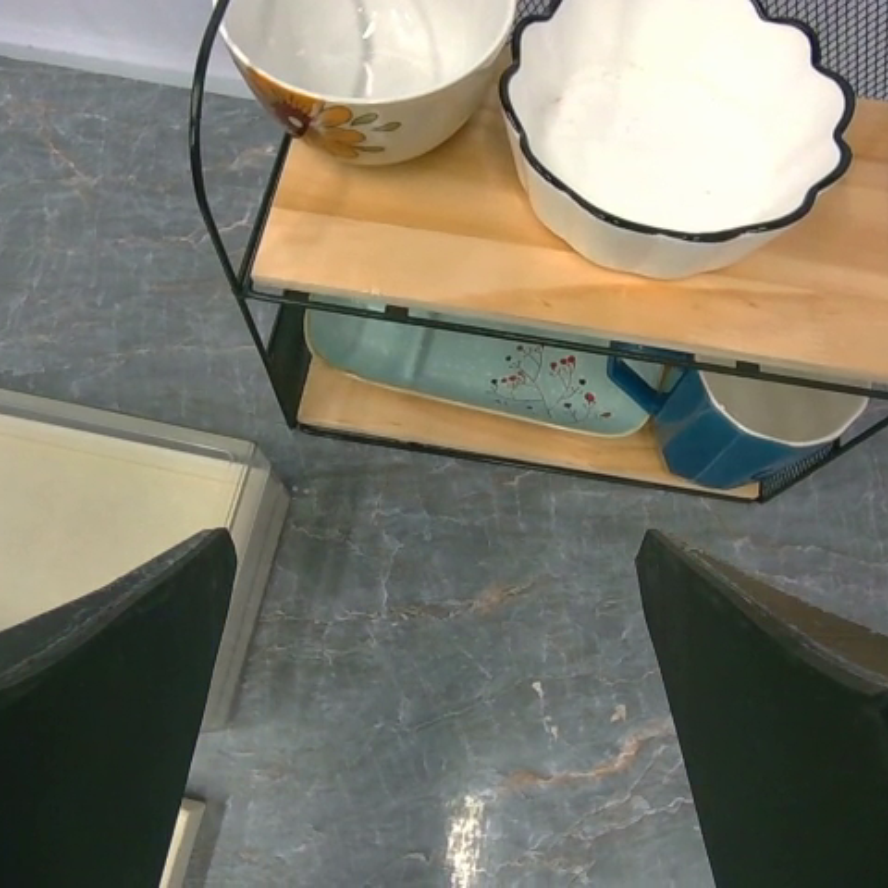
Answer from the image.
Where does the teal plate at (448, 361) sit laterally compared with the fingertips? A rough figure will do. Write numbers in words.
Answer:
Right by six millimetres
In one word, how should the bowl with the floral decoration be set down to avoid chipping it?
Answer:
Gently
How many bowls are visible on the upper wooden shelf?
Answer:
There are two bowls on the upper wooden shelf.
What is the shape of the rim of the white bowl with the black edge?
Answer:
The rim is roughly round with a wavy, scalloped outline.
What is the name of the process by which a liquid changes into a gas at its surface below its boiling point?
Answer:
The process is called evaporation.
